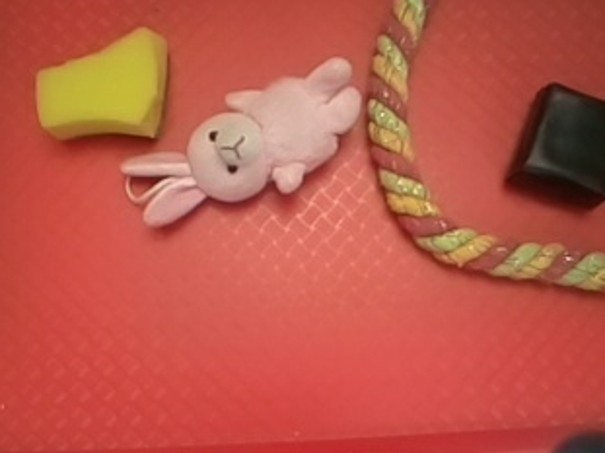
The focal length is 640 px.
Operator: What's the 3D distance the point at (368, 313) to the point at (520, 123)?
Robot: 0.124m
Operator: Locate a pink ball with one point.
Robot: The camera can't see the pink ball from here.
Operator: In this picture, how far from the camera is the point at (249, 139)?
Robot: 0.305m
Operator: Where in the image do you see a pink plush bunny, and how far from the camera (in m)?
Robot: (251, 152), 0.304m
